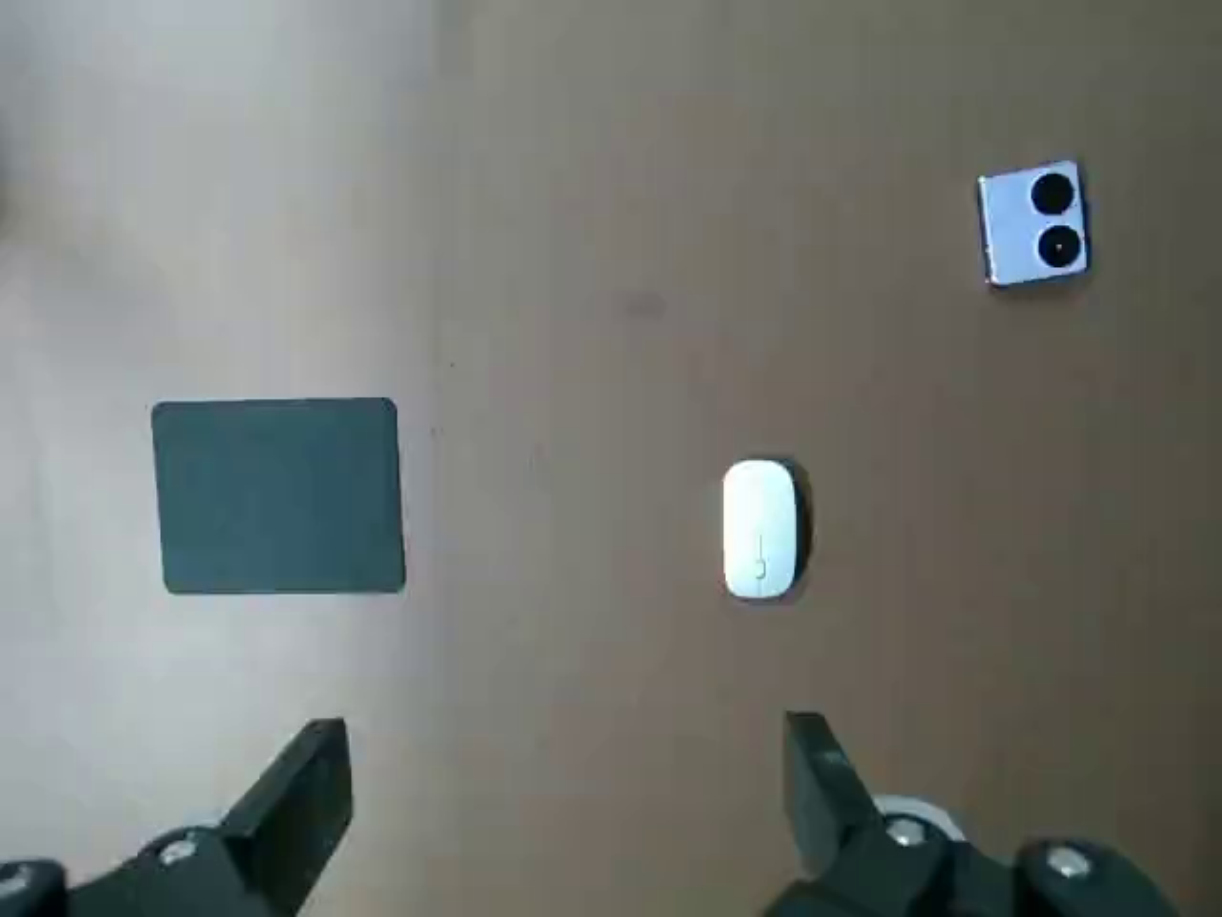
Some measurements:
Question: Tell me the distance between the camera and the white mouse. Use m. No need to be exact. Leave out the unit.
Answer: 0.60

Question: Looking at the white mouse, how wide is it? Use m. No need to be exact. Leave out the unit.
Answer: 0.06

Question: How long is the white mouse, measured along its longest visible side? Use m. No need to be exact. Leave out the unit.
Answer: 0.11

